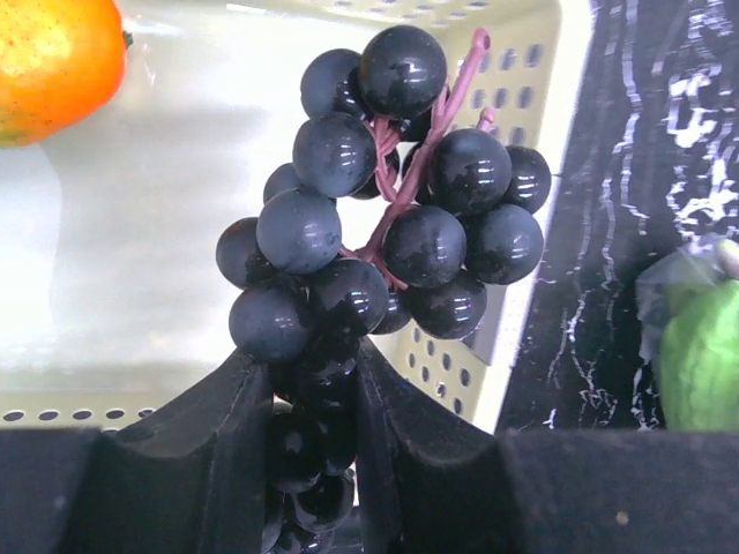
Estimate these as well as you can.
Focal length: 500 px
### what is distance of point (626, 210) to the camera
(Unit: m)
0.315 m

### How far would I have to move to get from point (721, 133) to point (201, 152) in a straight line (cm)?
30.4 cm

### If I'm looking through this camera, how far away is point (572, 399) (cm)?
34.8 cm

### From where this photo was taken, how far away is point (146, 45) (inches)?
8.1 in

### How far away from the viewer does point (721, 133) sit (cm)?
32.0 cm

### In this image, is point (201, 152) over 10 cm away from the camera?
yep

